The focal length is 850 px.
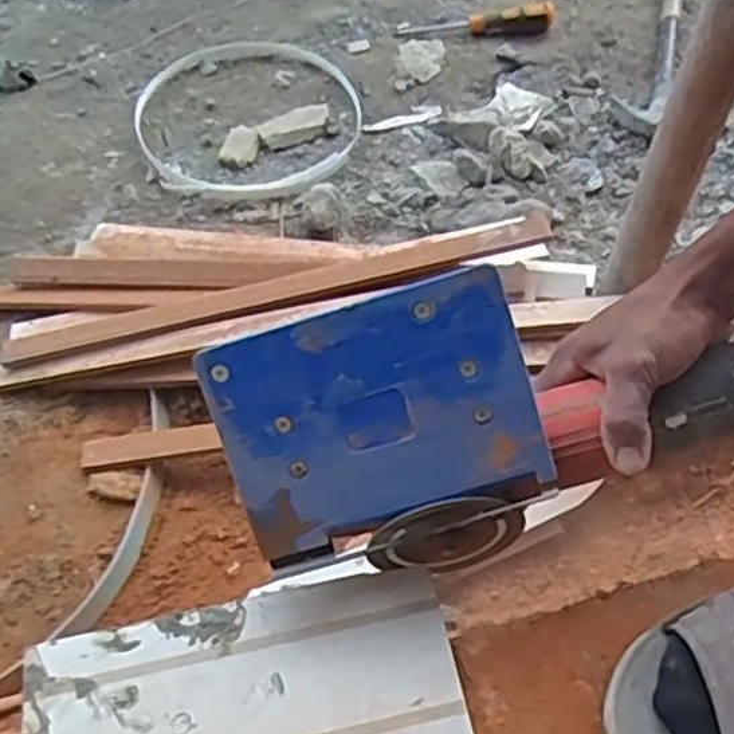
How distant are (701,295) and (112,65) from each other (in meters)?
0.83

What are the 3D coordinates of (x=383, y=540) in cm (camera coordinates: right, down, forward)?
(1.0, 10.1, 48.9)

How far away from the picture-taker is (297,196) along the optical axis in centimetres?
92.3

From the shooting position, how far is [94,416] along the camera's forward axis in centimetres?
75.7

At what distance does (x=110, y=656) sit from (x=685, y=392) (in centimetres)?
37.4

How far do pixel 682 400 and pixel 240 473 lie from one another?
26.0 cm

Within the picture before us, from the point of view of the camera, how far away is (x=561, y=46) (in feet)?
3.52

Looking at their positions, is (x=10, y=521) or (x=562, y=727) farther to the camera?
(x=10, y=521)

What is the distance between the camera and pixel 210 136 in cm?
99.6

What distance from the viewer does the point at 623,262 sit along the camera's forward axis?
0.67 m

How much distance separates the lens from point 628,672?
47.3 centimetres

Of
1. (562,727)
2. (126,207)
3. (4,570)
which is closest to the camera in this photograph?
(562,727)

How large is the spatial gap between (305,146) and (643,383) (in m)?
0.60

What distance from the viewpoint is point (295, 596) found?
1.709ft

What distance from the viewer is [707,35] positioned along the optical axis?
0.52 meters

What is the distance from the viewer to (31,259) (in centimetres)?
84.8

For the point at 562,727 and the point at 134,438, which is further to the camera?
the point at 134,438

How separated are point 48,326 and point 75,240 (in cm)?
13.0

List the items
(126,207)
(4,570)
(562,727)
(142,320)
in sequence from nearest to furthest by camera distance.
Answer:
(562,727) < (4,570) < (142,320) < (126,207)

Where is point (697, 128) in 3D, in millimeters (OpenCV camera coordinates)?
(218, -156, 558)

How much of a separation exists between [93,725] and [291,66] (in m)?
0.81

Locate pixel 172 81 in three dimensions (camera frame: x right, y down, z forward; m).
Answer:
(-0.231, -0.340, 1.039)
